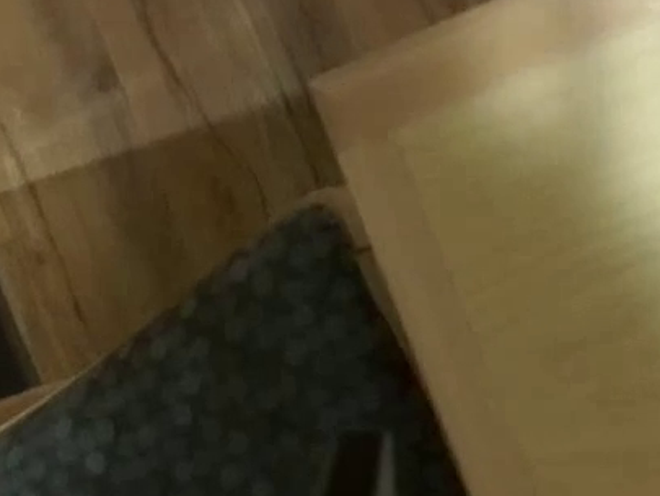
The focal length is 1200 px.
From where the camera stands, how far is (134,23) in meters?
1.19

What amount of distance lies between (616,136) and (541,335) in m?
0.06

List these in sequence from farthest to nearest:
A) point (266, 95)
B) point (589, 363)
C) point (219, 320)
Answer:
point (266, 95) > point (219, 320) > point (589, 363)

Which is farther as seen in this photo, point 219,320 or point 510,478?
point 219,320

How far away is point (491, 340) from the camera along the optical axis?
0.37 meters

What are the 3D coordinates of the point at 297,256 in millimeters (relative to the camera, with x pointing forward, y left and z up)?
(738, 18, -6)

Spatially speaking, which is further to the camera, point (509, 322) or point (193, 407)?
point (193, 407)

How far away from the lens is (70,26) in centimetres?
121.8

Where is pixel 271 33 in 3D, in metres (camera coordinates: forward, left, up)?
(1.147, 0.050, 0.196)

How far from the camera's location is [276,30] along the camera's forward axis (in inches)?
45.06

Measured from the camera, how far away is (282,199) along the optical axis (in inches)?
45.54

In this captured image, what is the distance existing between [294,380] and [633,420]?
405 millimetres

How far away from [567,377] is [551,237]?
0.142ft

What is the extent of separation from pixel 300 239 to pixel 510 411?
15.23 inches

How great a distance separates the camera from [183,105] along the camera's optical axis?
46.61 inches

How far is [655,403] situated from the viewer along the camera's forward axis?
1.154 feet

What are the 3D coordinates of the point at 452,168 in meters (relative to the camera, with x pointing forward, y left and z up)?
(0.368, -0.038, 0.024)

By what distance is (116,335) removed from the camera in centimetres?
123.4

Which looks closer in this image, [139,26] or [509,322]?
[509,322]

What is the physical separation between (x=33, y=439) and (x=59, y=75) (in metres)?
0.51

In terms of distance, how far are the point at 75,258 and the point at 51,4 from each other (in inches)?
9.61

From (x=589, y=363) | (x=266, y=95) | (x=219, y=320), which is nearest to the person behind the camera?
(x=589, y=363)

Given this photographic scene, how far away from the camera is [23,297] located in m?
1.27
